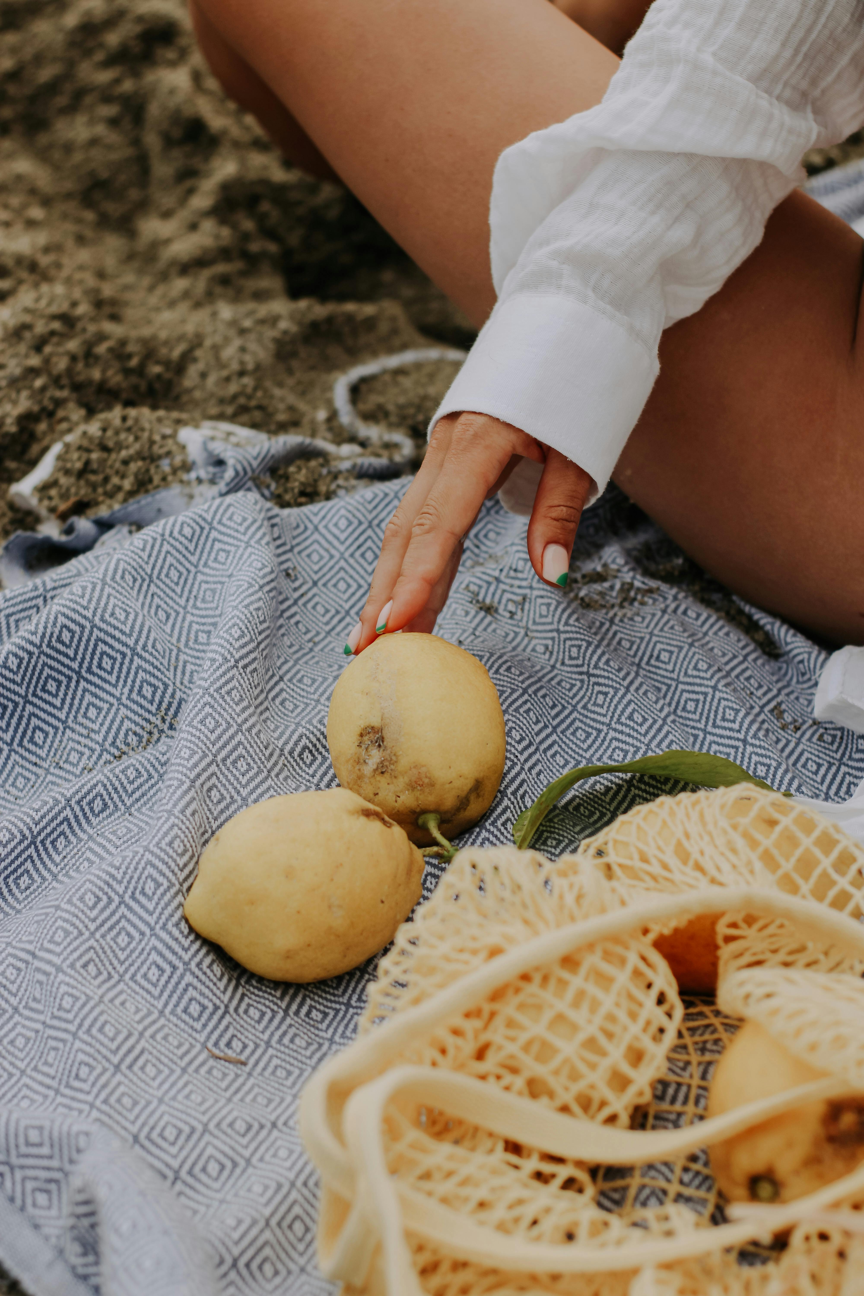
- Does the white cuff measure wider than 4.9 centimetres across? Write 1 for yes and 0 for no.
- 1
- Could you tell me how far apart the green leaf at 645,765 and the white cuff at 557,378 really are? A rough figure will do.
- roughly 21 centimetres
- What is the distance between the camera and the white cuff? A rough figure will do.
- roughly 69 centimetres
